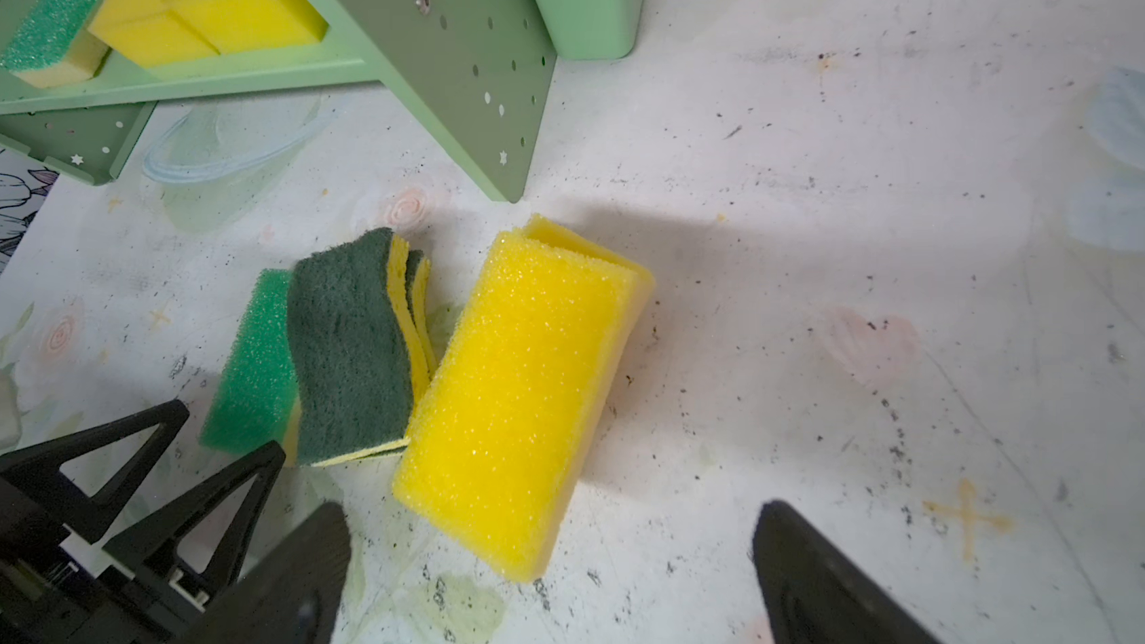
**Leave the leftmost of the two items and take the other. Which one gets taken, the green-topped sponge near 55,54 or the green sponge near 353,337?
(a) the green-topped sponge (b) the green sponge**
b

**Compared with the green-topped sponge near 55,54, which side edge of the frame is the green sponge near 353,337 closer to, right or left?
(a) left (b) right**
b

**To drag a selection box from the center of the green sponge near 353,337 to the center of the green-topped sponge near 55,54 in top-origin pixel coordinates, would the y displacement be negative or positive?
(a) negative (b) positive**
a

